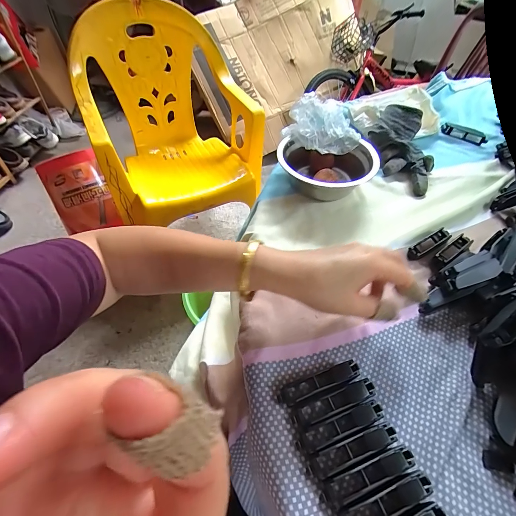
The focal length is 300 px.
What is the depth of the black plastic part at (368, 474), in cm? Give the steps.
Edges: (325, 501), (413, 456)
Real span ≈ 7.4 cm
Span in the image = sqrt((413 - 325)^2 + (501 - 456)^2) = 99 px
Depth = focal length * real span / span in the image = 300 * 7.4 / 99 = 22.4 cm
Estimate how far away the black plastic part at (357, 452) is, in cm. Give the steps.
Edges: (309, 472), (396, 431)
Real span ≈ 7.5 cm
Span in the image = sqrt((396 - 309)^2 + (472 - 431)^2) = 96 px
Depth = focal length * real span / span in the image = 300 * 7.5 / 96 = 23.4 cm
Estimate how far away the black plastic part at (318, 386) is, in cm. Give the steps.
Edges: (278, 400), (358, 365)
Real span ≈ 7.7 cm
Span in the image = sqrt((358 - 278)^2 + (400 - 365)^2) = 87 px
Depth = focal length * real span / span in the image = 300 * 7.7 / 87 = 26.6 cm
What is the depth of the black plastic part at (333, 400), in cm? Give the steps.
Edges: (295, 422), (372, 384)
Real span ≈ 7.4 cm
Span in the image = sqrt((372 - 295)^2 + (422 - 384)^2) = 86 px
Depth = focal length * real span / span in the image = 300 * 7.4 / 86 = 25.8 cm
